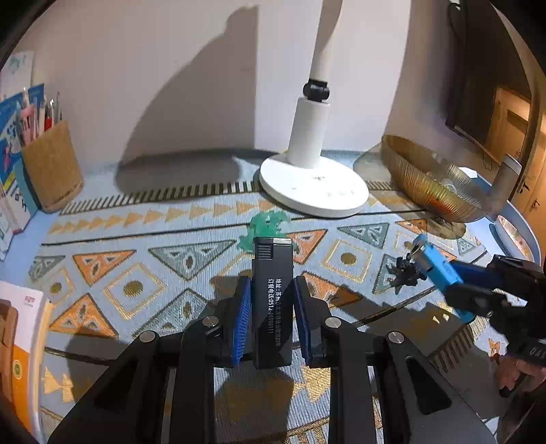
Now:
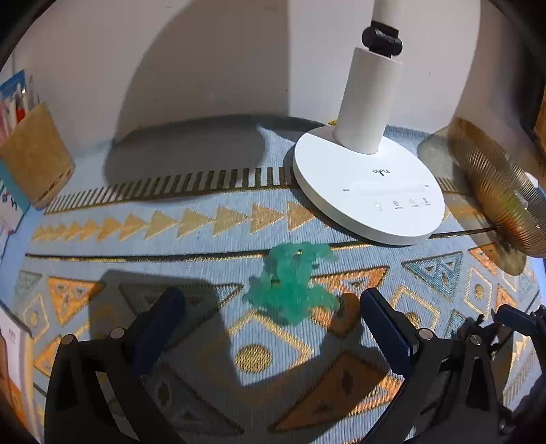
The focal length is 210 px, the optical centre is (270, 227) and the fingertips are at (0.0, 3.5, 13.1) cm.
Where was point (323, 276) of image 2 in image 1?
[284, 234]
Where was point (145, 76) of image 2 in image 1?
[152, 115]
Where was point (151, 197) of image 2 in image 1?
[164, 199]
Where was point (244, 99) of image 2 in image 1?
[223, 137]
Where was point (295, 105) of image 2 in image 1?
[258, 140]
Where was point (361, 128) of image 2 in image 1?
[304, 151]
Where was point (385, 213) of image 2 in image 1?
[321, 199]
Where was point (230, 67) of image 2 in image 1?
[214, 114]
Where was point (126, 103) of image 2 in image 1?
[134, 135]
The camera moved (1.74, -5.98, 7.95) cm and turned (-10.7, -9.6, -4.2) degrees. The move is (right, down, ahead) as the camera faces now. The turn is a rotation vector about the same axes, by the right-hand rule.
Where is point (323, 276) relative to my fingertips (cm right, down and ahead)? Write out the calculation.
Match in image 1: (284, 234)
Lens distortion: small
With the camera's turn undone = (284, 234) rotated by (10.7, 9.6, 4.2) degrees = (321, 197)
Parallax in y = 197 − 276 = -79 px
Pixels from centre = 197 − 227 = -30 px
Depth = (focal length × move down − pixels from centre × move ahead) / parallax = (210 × (-5.98) − (-30) × 7.95) / (-79) = (-1255.8 − (-238.5)) / (-79) = -1017.3 / (-79) = 12.9 cm
Right of the camera ≈ 3.4 cm
Down from the camera ≈ 3.1 cm
Offset = (right, down, depth) − fingertips = (3.4, 3.1, 12.9) − (0.0, 3.5, 13.1) = (3.4, -0.4, -0.2) cm
Is that point where the fingertips would close? maybe
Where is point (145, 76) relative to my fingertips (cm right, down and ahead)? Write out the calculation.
Match in image 1: (152, 115)
Lens distortion: too large to triangulate
Estimated depth ≈ 16.0 cm
Right of the camera ≈ -14.2 cm
Down from the camera ≈ -17.2 cm
Offset = (right, down, depth) − fingertips = (-14.2, -17.2, 16.0) − (0.0, 3.5, 13.1) = (-14.2, -20.7, 2.9) cm
Is that point where the fingertips would close? no
